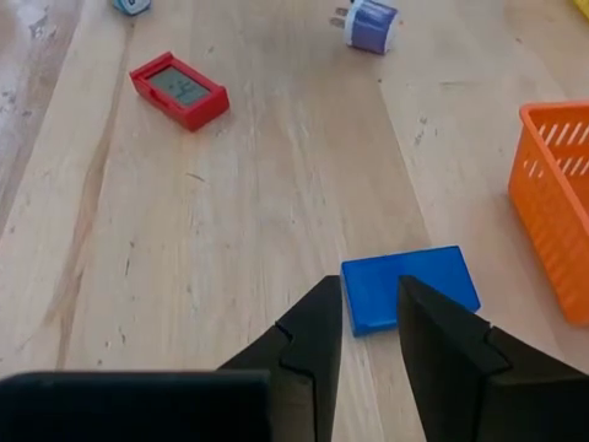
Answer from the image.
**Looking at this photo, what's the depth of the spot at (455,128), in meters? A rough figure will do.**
0.27 m

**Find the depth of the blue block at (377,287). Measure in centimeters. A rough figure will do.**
19 cm

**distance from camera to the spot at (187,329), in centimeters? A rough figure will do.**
20 cm

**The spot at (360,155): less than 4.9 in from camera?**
No

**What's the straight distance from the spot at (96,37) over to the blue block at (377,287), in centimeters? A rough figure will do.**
31 cm

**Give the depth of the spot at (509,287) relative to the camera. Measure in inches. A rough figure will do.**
8 in

